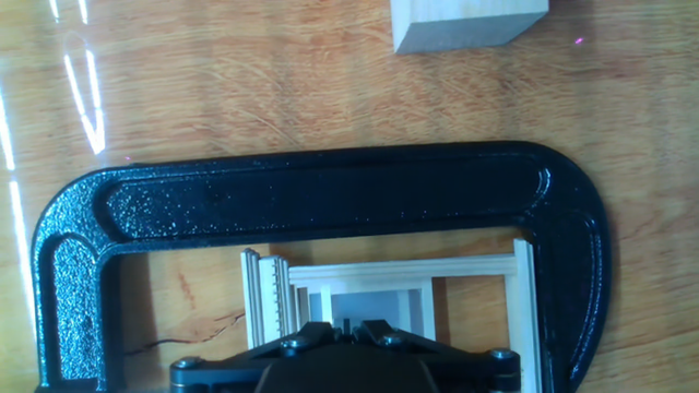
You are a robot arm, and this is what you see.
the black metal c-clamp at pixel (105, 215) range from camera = 0.249 m
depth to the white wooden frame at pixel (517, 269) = 0.253 m
